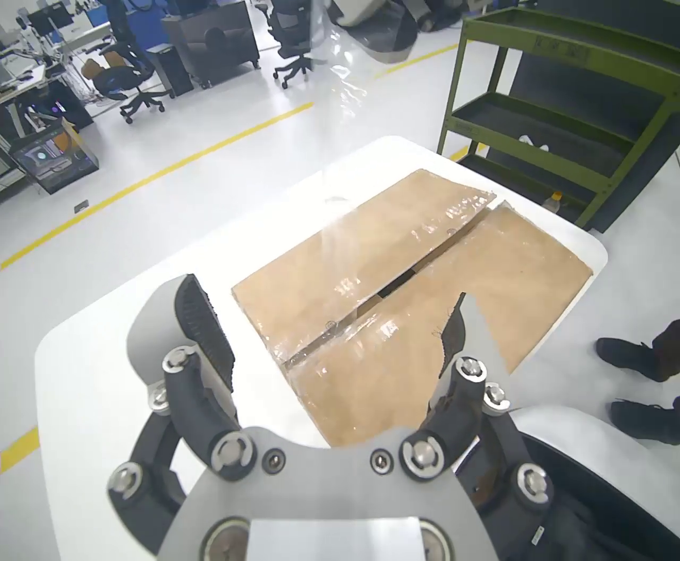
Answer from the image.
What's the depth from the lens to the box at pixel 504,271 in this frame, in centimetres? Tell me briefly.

I'd estimate 25.2 centimeters.

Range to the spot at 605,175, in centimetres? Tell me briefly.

Estimated at 78.8 centimeters.

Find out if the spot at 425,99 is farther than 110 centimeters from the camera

yes

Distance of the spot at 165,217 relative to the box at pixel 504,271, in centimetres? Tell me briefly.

Straight line: 188.3 centimeters.

